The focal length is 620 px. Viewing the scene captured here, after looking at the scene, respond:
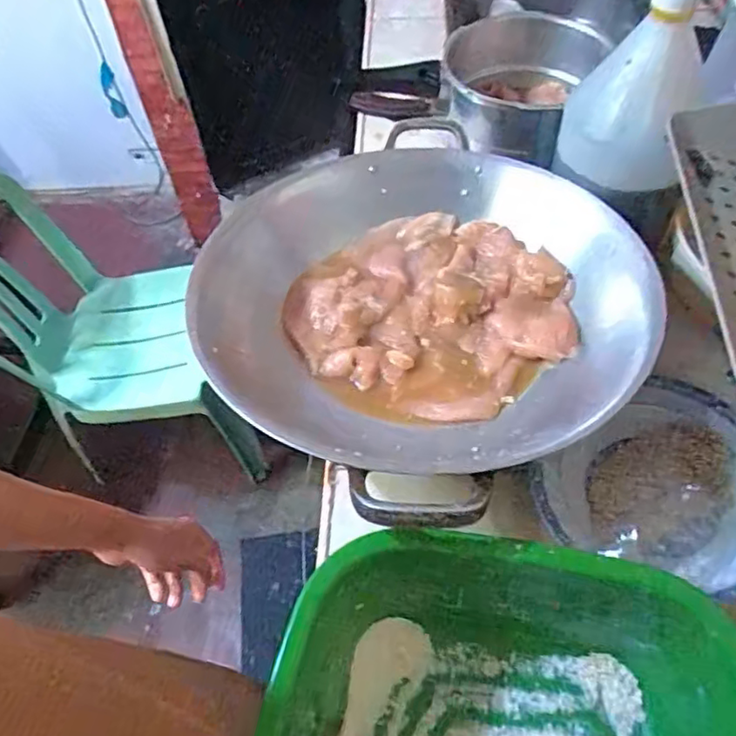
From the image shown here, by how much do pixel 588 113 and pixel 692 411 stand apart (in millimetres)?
316

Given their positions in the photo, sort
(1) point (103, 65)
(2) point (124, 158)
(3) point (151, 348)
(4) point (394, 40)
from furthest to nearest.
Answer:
(2) point (124, 158)
(1) point (103, 65)
(3) point (151, 348)
(4) point (394, 40)

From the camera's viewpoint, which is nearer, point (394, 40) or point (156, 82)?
point (394, 40)

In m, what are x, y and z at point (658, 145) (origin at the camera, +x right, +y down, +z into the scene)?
(0.275, -0.210, 0.575)

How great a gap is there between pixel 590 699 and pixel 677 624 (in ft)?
0.36

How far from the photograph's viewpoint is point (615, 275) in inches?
23.83

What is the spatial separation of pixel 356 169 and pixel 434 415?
1.052 feet

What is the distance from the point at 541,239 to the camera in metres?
0.69

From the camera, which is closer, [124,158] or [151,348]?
[151,348]

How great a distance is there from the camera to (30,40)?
173.5cm

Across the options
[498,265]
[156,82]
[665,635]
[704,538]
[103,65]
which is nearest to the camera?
[665,635]

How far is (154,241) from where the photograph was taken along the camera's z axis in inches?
83.12

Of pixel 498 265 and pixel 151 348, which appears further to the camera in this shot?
pixel 151 348

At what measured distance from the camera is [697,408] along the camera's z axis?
1.923ft

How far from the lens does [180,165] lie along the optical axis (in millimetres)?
1758

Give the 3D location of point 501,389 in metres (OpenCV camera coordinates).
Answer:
(0.134, 0.022, 0.616)

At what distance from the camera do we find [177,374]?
1.28 m

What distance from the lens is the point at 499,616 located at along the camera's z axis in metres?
0.48

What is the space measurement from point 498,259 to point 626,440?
0.24 m

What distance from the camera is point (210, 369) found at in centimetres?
53.7

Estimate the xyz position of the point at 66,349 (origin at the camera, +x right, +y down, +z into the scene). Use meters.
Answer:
(-0.624, -0.038, 1.294)

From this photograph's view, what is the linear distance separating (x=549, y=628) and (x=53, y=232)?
1.29 metres

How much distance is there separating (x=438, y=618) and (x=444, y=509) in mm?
146
